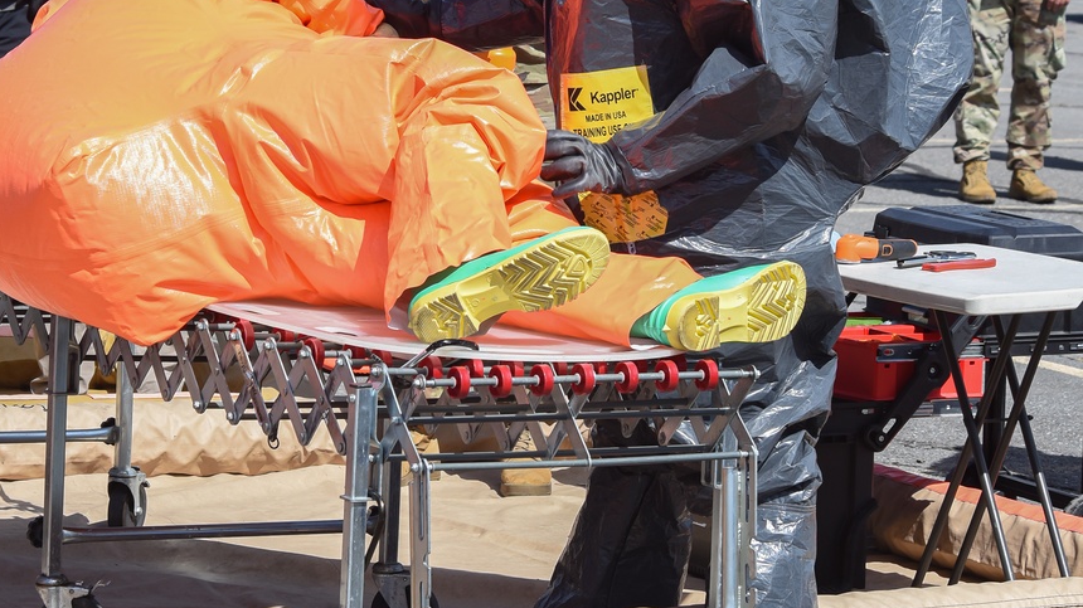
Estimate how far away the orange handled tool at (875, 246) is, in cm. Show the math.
Edge pixels: (834, 247), (917, 247)
Actual size across the view ≈ 18.8 cm
Size in pixels = 917 − 834 = 83 px
Focal length ≈ 4500 px
Depth = focal length × actual size / size in pixels = 4500 × 18.8 / 83 = 1019.3 cm
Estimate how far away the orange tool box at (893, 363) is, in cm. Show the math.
Edge pixels: (837, 359), (984, 366)
Actual size across the view ≈ 33.2 cm
Size in pixels = √((984 − 837)² + (366 − 359)²) = 147 px
Depth = focal length × actual size / size in pixels = 4500 × 33.2 / 147 = 1016.3 cm
